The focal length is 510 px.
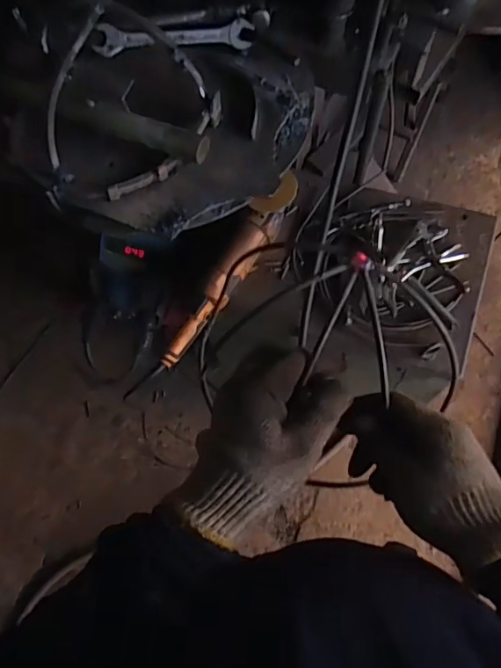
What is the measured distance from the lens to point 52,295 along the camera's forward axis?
138.6cm

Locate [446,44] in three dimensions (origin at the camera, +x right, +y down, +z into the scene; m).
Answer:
(0.526, -0.776, 1.376)

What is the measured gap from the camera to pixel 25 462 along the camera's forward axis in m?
1.331

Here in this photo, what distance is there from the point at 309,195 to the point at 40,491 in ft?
3.231

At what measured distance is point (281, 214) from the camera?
91.9 cm

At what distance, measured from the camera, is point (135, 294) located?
1064 mm

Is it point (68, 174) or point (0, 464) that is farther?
point (0, 464)

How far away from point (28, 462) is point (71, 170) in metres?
0.959

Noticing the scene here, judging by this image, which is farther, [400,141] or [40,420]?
[400,141]

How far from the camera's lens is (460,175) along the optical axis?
1.621 meters

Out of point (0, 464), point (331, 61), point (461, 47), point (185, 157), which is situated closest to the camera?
point (185, 157)

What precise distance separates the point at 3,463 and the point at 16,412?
0.435 ft

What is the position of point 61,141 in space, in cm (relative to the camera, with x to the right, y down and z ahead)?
(-22.5, -22.9, 61.0)

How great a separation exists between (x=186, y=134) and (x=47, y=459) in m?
1.041

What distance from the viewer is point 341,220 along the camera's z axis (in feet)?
3.043

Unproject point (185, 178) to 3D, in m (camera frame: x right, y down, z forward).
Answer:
(-0.078, -0.186, 0.618)

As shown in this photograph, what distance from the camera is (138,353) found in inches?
42.92

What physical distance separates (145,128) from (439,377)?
597 millimetres

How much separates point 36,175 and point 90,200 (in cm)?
9.3

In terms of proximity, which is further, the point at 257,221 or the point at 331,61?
the point at 257,221

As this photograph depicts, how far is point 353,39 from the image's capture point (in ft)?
2.447

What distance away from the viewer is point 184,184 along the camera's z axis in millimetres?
613

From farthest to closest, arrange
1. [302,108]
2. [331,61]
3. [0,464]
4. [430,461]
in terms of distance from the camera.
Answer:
1. [0,464]
2. [331,61]
3. [302,108]
4. [430,461]
